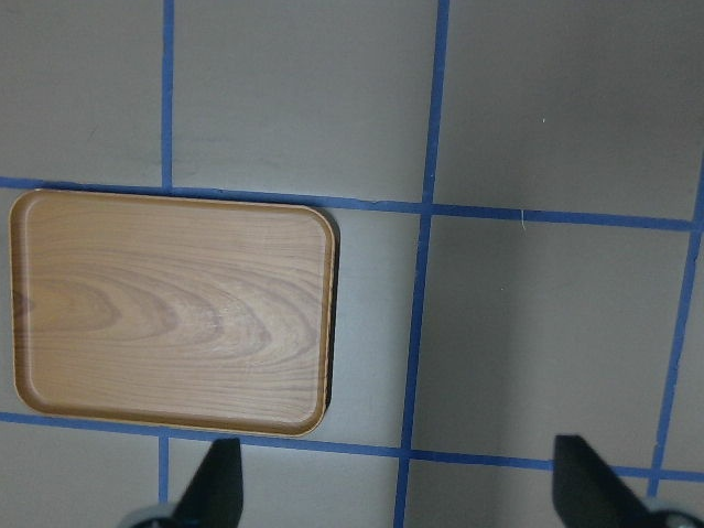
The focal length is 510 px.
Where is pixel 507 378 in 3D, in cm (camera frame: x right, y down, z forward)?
(14.9, 11.0, 48.7)

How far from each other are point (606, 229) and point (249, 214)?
0.328 meters

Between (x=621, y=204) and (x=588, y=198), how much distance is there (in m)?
0.030

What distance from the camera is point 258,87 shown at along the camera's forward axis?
46.3cm

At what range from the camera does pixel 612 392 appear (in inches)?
19.00

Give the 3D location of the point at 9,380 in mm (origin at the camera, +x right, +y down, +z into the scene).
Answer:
(-348, 119, 519)

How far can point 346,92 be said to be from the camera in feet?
1.504

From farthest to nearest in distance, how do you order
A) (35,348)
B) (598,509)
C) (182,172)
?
1. (35,348)
2. (182,172)
3. (598,509)

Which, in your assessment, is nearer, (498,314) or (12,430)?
(498,314)

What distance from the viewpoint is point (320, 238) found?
0.477 metres

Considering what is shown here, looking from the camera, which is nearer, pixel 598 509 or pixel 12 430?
pixel 598 509

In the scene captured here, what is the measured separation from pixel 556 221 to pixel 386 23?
0.234 metres

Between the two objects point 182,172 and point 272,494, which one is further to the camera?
point 272,494

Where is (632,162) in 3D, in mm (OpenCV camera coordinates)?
(251, -90, 451)

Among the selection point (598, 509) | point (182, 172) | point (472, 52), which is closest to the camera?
point (598, 509)

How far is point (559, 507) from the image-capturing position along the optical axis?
144 mm

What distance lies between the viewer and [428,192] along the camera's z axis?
0.467 metres

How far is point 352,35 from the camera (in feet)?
1.480

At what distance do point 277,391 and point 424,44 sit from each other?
351 mm

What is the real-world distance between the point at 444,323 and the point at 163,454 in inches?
12.36

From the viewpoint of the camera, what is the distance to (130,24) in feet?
1.515

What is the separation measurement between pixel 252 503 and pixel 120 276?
264 mm

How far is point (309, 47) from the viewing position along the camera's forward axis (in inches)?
17.92
